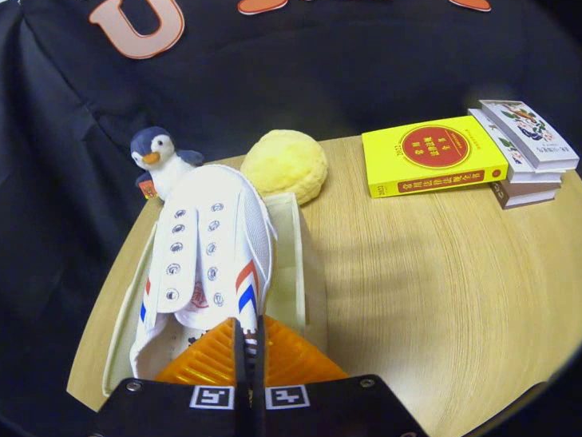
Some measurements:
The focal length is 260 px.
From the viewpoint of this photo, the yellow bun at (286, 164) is 407mm away.
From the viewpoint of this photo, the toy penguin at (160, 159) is 465mm away.
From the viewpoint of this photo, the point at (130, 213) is 882mm away.
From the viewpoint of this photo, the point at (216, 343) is 106mm away.
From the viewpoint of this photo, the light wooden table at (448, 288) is 301mm away.
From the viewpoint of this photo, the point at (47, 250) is 571mm away.
